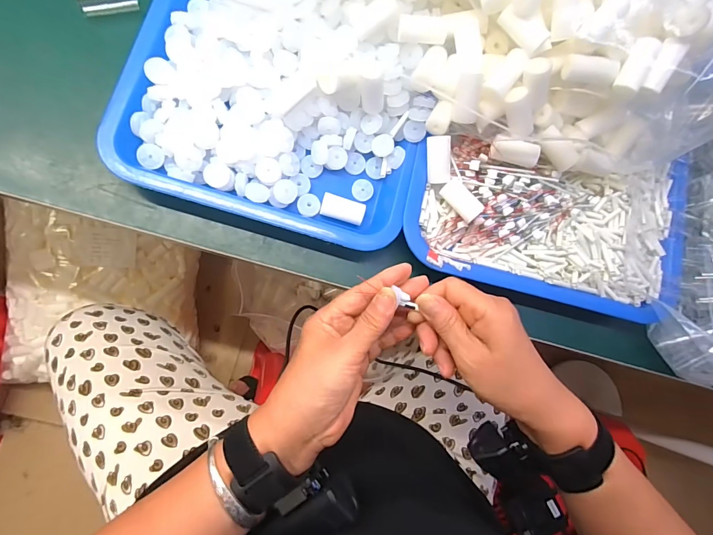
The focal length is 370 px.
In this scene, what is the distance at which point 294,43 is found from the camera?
0.339m

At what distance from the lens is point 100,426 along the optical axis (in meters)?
0.454

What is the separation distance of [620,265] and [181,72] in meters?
0.447

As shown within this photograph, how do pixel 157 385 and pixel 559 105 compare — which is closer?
pixel 559 105

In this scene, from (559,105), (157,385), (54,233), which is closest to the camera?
(559,105)

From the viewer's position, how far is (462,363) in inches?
10.63

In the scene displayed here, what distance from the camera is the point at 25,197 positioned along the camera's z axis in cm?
32.2

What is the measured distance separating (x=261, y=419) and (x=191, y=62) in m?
0.303

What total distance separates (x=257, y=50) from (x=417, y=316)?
0.278 m

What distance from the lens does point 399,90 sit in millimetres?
346

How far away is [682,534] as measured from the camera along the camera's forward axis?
280mm

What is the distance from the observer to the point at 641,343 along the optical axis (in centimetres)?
39.3

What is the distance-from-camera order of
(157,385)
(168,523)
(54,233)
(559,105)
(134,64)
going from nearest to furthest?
(168,523) → (134,64) → (559,105) → (157,385) → (54,233)

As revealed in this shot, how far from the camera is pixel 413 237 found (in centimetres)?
33.8

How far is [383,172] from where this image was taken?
36.0 cm

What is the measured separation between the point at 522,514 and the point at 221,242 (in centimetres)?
61.2

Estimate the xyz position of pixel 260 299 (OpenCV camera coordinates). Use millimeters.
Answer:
(-213, 70, 829)

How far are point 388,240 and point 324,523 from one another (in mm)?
222

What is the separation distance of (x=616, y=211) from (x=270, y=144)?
1.131ft

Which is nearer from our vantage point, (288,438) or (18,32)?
(288,438)

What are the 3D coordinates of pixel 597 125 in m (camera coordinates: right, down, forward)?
(0.235, -0.139, 0.363)

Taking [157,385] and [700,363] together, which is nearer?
[700,363]

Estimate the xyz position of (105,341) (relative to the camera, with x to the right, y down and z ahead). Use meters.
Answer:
(-0.347, 0.103, 0.514)
